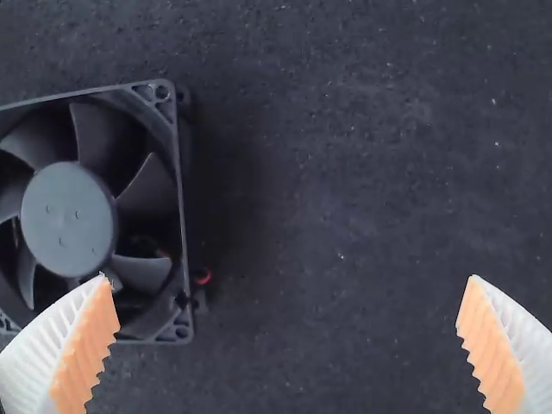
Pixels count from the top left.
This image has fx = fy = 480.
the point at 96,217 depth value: 0.158 meters
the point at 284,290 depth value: 0.197 meters
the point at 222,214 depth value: 0.191 meters
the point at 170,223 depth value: 0.168 meters
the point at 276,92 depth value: 0.182 meters
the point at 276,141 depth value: 0.185 meters
